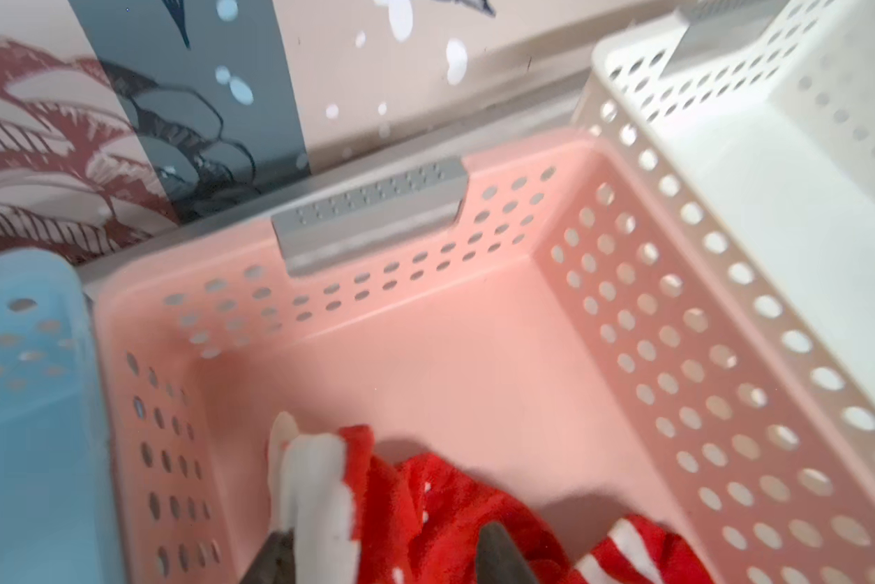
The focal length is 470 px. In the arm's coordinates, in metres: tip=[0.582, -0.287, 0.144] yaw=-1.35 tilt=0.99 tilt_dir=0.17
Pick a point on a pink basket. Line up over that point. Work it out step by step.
Pink basket: pixel (438, 363)
Spot straight below the gripper: (367, 552)
Offset right in the picture ≈ 0.037 m
Offset up in the picture ≈ 0.079 m
Picture right, in the arm's axes = (cos(yaw), sin(yaw)) = (cos(-1.35), sin(-1.35)) = (0.219, -0.976)
Picture up, in the arm's axes = (-sin(yaw), cos(yaw)) = (0.976, 0.219)
Move = offset right · picture right + offset up · picture up = 0.037 · (0.219, -0.976) + 0.079 · (0.976, 0.219) = (0.085, -0.019) m
New position = tip + move = (0.582, -0.287) + (0.085, -0.019) = (0.667, -0.306) m
Distance to move = √(0.085² + (-0.019)²) = 0.087 m
Lined up to begin with (within 0.02 m)? 0.087 ≥ 0.02, so no
